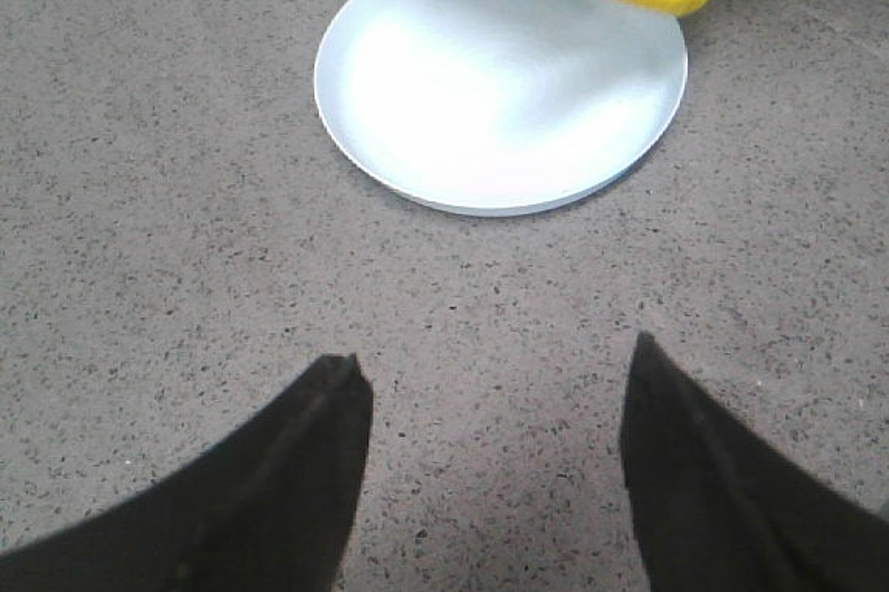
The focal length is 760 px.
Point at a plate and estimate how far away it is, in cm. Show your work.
Location: (487, 93)
Opposite edges: (324, 37), (652, 144)
Size in the image = √((652 - 324)² + (144 - 37)²) = 345 px
Physical size ≈ 17.5 cm
Depth = focal length · physical size / size in the image = 760 · 17.5 / 345 = 38.6 cm
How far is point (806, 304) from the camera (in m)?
0.313
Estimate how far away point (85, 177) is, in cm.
37.6
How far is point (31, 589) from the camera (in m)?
0.062
